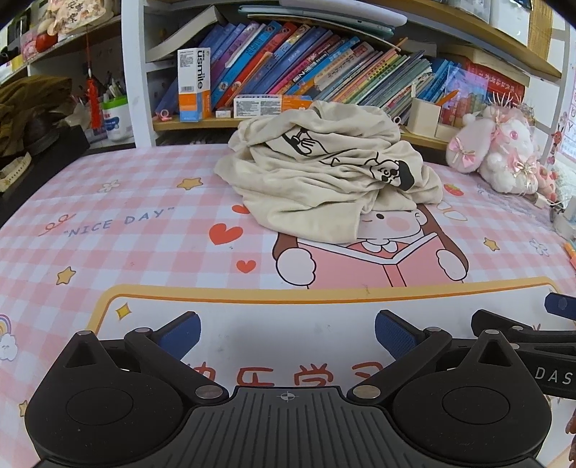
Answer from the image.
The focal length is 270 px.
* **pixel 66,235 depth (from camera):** 24.1 cm.
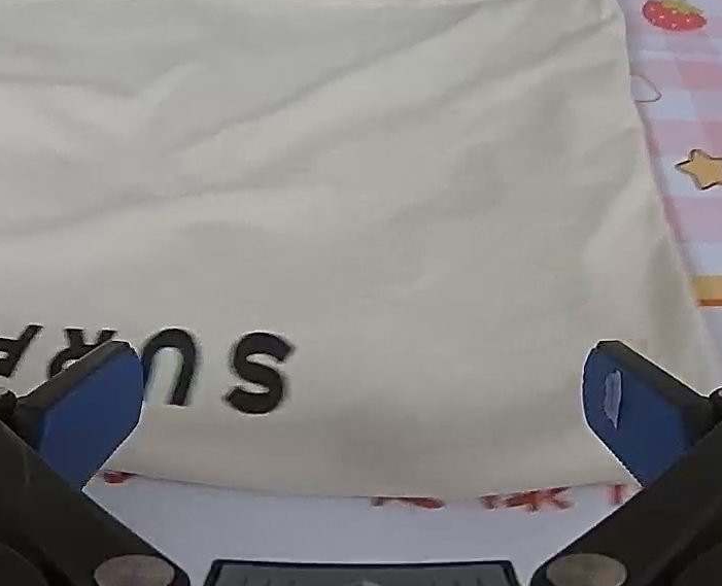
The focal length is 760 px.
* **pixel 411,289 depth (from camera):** 25.5 cm.
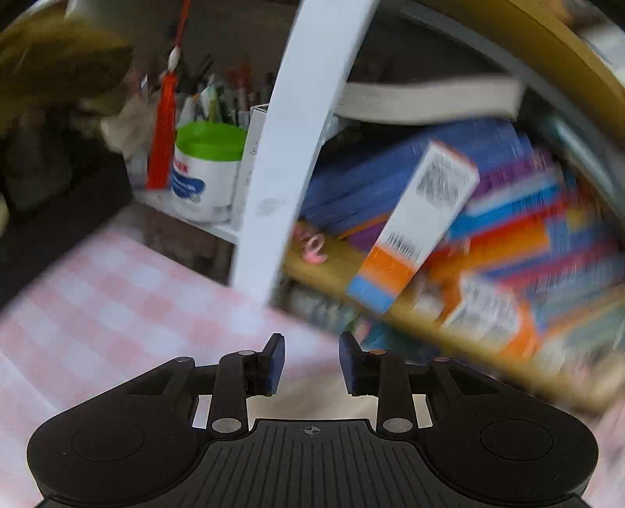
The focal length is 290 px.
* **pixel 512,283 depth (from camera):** 27.2 cm.
